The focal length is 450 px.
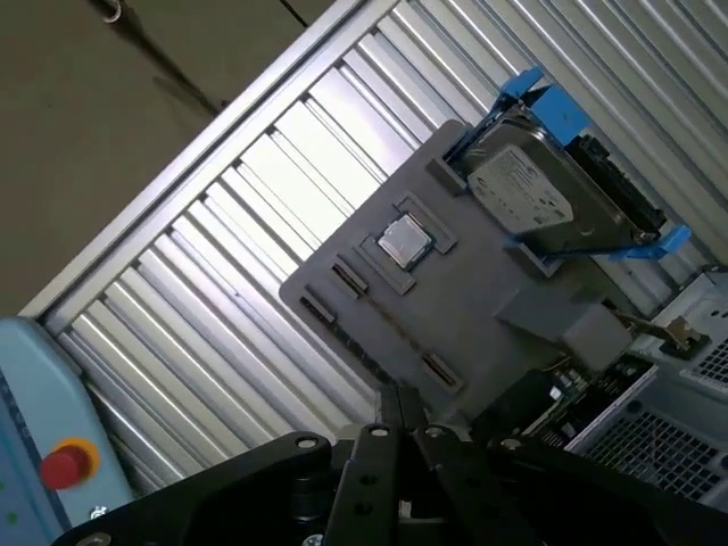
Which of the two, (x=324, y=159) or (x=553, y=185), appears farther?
(x=324, y=159)

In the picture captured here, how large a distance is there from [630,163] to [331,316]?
0.928 ft

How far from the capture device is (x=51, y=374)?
0.34 m

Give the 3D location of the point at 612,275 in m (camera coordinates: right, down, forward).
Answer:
(0.212, -0.002, 0.382)

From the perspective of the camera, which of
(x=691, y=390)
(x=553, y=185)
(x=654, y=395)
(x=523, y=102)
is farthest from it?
(x=654, y=395)

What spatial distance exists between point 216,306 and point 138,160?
34.57 inches

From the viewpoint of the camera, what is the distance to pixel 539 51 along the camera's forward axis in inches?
14.60

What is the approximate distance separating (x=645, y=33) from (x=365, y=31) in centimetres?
23.4

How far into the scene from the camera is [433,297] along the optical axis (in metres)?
0.37

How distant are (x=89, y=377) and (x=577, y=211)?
1.294 feet

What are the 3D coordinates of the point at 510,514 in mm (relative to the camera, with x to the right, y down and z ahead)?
(25, 40, 76)

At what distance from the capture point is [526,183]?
0.27m

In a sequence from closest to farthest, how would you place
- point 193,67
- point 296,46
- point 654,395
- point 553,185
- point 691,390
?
point 553,185 < point 691,390 < point 654,395 < point 296,46 < point 193,67

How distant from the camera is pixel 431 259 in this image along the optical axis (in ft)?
1.21

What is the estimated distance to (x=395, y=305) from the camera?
1.217 ft

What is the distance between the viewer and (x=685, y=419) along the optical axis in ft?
0.90

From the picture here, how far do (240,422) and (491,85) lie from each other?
0.35m

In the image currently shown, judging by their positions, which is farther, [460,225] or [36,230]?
[36,230]

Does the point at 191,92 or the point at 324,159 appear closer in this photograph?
the point at 324,159

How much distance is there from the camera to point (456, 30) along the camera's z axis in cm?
36.9

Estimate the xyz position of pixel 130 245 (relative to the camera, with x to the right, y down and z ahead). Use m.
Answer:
(-0.195, -0.028, 0.371)

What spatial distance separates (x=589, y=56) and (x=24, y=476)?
0.57 metres

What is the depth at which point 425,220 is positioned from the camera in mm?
361
